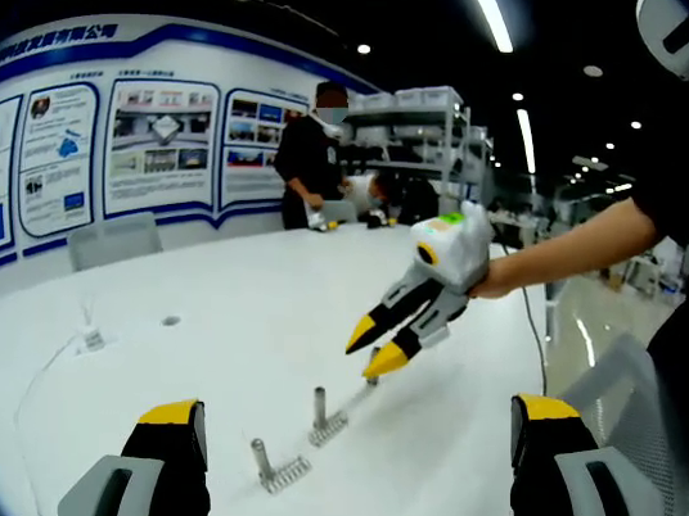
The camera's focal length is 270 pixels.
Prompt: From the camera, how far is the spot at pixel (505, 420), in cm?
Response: Approximately 25.8 cm.

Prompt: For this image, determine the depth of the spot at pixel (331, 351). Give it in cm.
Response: Close to 41.3 cm.

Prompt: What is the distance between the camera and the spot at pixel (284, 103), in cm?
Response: Looks like 238.4 cm.

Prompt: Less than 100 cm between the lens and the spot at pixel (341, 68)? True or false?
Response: false

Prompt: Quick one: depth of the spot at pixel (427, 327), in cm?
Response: 25.6 cm or so.

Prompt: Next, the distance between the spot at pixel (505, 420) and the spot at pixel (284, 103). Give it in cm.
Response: My estimate is 288.3 cm.

